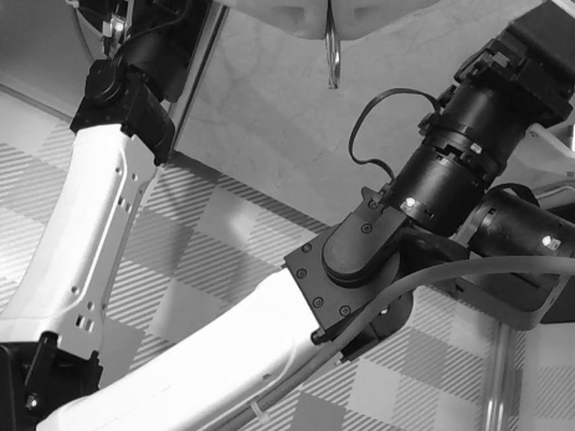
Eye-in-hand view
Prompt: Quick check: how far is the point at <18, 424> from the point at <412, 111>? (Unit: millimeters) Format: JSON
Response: {"estimate_mm": 422}

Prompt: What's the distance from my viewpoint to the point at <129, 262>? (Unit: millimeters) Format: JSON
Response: {"estimate_mm": 776}

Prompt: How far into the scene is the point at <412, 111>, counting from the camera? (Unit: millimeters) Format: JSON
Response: {"estimate_mm": 504}

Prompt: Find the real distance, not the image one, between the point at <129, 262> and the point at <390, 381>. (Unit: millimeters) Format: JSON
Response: {"estimate_mm": 491}

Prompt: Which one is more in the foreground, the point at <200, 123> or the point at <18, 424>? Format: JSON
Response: {"estimate": "point at <18, 424>"}

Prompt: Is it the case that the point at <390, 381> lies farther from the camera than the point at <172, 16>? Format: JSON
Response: {"estimate": true}

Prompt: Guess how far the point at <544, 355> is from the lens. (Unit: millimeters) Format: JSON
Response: {"estimate_mm": 867}

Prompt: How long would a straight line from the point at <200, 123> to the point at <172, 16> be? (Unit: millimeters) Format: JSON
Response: {"estimate_mm": 207}

